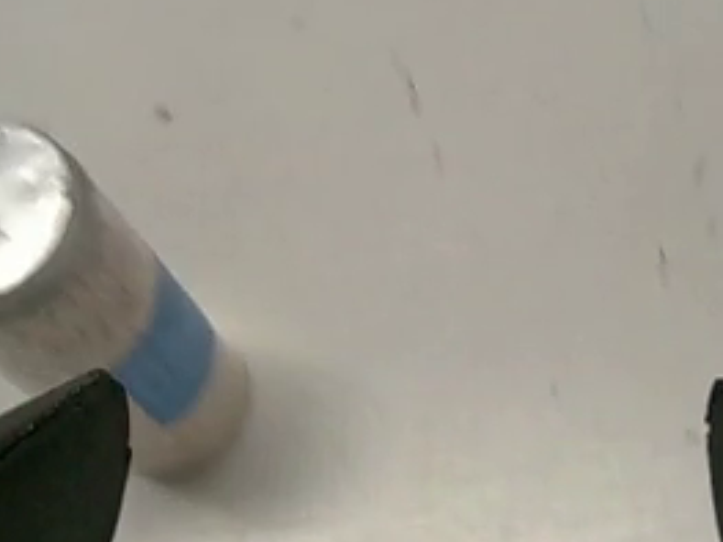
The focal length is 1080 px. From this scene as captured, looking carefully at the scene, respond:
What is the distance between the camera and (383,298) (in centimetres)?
42.3

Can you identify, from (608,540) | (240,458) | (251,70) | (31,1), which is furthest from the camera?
(31,1)

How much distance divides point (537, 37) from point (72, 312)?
250mm

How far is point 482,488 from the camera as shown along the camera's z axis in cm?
38.0

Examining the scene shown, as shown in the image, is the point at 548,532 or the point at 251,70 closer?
the point at 548,532

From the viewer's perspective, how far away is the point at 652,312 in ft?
1.299

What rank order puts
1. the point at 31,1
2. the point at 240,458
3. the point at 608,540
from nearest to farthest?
the point at 608,540, the point at 240,458, the point at 31,1

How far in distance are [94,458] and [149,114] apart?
0.368 metres

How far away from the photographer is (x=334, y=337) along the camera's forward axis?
420 millimetres

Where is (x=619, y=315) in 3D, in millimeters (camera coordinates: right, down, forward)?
(97, 17, 398)

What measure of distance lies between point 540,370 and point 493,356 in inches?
0.73

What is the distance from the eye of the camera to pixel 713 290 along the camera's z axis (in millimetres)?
394

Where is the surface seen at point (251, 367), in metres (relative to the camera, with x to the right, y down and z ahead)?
(-0.042, 0.037, 0.422)

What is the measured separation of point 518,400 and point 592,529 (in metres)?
0.054

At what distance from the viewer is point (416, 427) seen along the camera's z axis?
39.5cm

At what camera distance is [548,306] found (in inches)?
15.98

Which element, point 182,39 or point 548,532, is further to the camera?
point 182,39

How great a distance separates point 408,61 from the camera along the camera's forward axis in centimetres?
47.3

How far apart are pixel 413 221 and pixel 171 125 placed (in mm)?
123

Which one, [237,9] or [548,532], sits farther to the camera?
[237,9]

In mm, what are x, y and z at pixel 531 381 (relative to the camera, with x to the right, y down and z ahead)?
(63, 41, 394)

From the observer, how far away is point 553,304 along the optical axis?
406 mm

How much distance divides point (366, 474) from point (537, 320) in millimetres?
86
